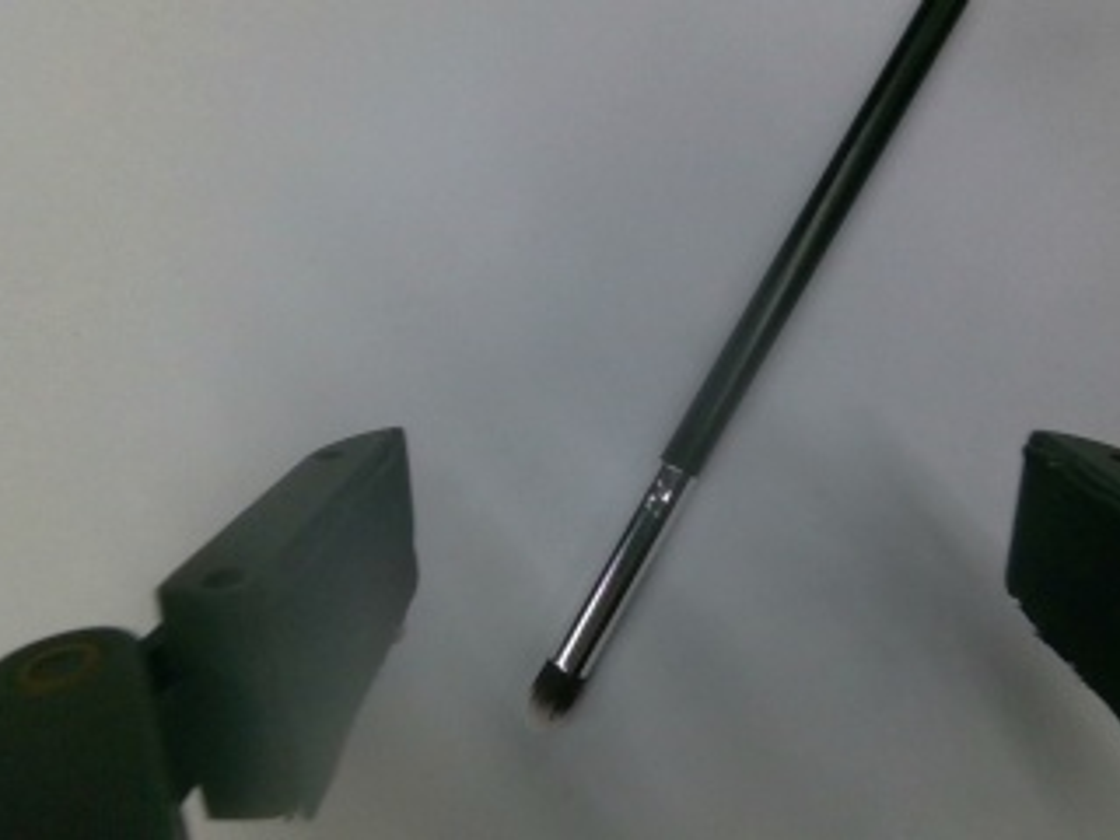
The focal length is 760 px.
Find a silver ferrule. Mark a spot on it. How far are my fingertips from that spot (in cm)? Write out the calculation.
Where the fingertips would meet: pixel (703, 462), depth ~ 11.2 cm
Silver ferrule: pixel (596, 621), depth ~ 13.7 cm
Ahead = object depth - fingertip depth = 13.7 - 11.2 = 2.5 cm
Right of the fingertips ~ -1.7 cm
Down from the fingertips ~ 3.0 cm
Distance = sqrt(ahead**2 + right**2 + down**2) = sqrt(2.5**2 + (-1.7)**2 + 3.0**2) = 4.3 cm
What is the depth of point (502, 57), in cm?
14.4
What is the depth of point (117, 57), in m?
0.154
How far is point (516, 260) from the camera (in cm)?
14.3
